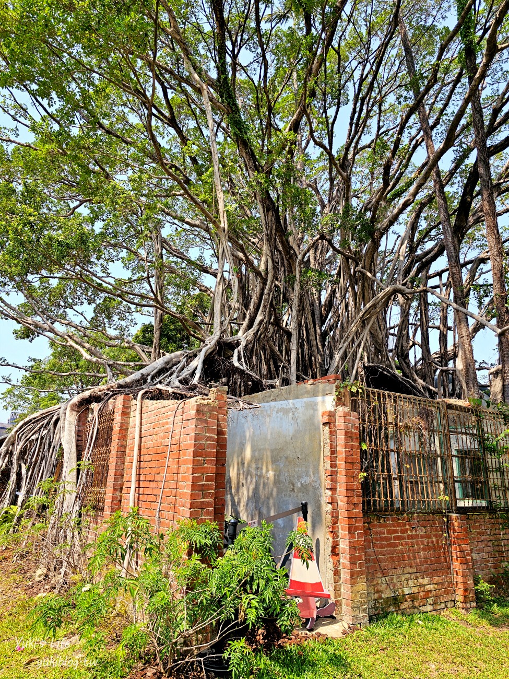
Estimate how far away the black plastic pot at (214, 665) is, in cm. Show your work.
Edges: (203, 665), (228, 665)
Real span ≈ 16.4 cm
Span in the image = 228 - 203 = 25 px
Focal length ≈ 420 px
Depth = focal length · real span / span in the image = 420 · 16.4 / 25 = 275.5 cm
